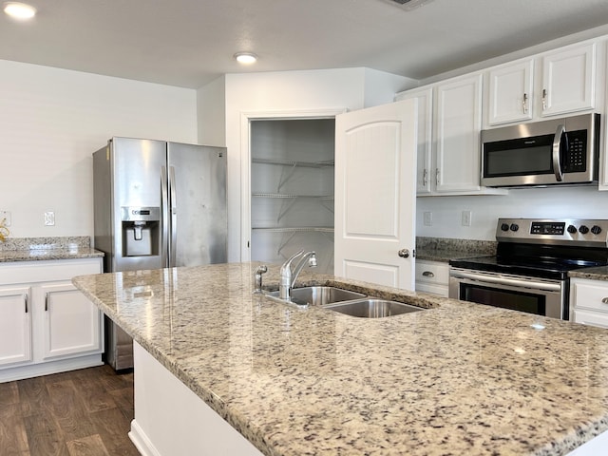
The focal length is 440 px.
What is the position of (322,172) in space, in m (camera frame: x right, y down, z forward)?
(0.21, -0.62, 4.98)

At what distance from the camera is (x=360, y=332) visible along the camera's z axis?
113 cm

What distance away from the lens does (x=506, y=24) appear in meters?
2.74

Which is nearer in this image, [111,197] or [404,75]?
[111,197]

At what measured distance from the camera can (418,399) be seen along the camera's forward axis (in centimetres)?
73

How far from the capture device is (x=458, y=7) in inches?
98.3

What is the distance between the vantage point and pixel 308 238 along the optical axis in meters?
4.87

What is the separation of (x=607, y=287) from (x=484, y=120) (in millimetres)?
1358

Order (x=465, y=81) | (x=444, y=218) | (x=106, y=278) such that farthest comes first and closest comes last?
(x=444, y=218) → (x=465, y=81) → (x=106, y=278)

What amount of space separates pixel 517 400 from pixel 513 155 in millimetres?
2486

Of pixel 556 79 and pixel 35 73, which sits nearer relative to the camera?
pixel 556 79

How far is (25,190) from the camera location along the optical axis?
3545mm

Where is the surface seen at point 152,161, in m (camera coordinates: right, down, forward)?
(-1.13, -0.50, 3.32)

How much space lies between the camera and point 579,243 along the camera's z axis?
9.11 feet

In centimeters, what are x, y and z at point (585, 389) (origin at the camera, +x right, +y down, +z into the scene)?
(49, 28, 78)

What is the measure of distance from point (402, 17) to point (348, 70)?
38.4 inches

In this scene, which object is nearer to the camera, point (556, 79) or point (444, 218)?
point (556, 79)

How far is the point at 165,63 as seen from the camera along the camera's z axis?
3.50 m

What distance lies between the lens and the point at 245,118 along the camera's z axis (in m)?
3.73

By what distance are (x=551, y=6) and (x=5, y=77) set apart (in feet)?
12.6

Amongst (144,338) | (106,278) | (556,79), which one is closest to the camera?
(144,338)

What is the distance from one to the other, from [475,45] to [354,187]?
1.30m

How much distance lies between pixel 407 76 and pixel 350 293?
2610 millimetres
